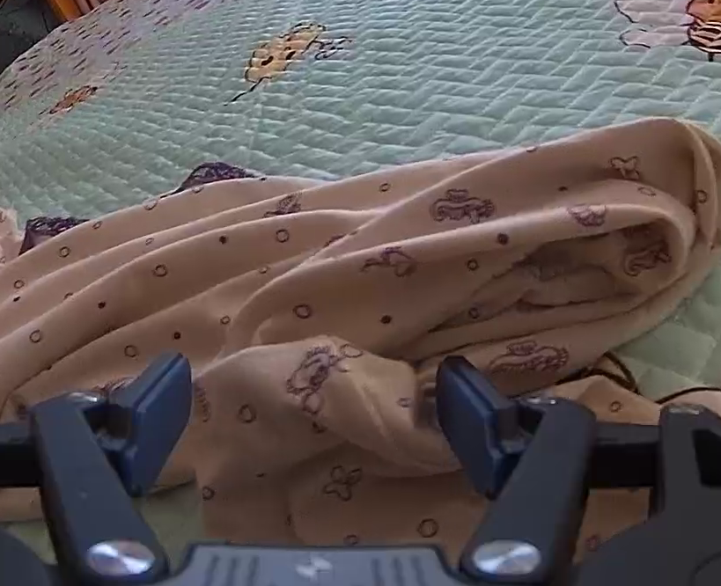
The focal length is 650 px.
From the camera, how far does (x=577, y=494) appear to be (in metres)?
0.072

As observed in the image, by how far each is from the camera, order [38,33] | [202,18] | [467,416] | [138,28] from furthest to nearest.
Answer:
[38,33] → [138,28] → [202,18] → [467,416]

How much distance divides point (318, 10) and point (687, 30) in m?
0.389

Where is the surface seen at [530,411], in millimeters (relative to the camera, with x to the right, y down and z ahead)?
(25, 18, 95)

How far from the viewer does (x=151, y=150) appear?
47.0 cm

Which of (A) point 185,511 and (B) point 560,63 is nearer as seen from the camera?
(A) point 185,511

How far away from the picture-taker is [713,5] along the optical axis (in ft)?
1.032

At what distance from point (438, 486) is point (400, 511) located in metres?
0.010

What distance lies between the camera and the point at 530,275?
0.519 ft

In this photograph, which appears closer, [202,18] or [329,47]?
[329,47]

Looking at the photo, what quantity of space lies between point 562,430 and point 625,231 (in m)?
0.083

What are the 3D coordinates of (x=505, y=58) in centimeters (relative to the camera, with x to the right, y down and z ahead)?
(8.6, -13.4, 35.9)

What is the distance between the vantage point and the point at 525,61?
0.349 meters

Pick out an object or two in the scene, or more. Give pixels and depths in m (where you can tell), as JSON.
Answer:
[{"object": "green bedspread", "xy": [536, 25], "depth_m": 0.382}, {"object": "cream shirt", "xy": [281, 280]}]

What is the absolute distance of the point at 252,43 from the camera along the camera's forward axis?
0.598 m

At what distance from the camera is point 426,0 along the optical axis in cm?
48.6

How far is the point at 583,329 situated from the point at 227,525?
0.100 metres

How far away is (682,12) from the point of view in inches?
12.75
